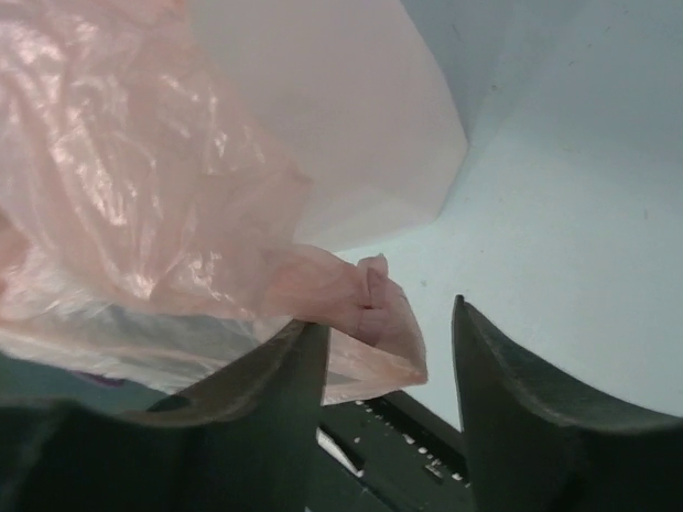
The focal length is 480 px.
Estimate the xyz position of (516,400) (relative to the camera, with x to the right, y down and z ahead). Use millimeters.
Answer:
(28, 23, 72)

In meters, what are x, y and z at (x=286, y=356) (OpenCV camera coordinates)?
(-0.011, 0.020, 0.098)

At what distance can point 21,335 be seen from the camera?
5.59 inches

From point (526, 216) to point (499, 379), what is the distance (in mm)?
283

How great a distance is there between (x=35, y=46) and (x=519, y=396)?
12.2 cm

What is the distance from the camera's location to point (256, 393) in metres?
0.079

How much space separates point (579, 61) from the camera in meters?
0.319

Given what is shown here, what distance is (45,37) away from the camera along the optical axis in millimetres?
110

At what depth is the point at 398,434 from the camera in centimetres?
39.3

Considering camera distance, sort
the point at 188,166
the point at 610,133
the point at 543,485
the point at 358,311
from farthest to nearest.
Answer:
the point at 610,133 → the point at 358,311 → the point at 188,166 → the point at 543,485

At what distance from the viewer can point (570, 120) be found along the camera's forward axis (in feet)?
1.060

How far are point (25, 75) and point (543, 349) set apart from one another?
32.9 cm

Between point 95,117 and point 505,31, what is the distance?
0.326 meters

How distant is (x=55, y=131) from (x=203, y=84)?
0.034 m

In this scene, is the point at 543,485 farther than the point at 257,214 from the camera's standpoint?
No

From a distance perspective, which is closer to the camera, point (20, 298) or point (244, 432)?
point (244, 432)

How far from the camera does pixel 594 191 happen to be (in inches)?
12.40

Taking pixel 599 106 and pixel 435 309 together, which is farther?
pixel 435 309

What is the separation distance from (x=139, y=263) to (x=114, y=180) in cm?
2.1

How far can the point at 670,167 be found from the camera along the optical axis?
29.0cm

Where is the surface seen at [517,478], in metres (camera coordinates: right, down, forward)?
(0.027, 0.035, 0.071)

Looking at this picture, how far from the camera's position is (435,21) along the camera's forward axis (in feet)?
1.235

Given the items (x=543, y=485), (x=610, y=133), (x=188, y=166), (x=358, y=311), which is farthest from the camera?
(x=610, y=133)
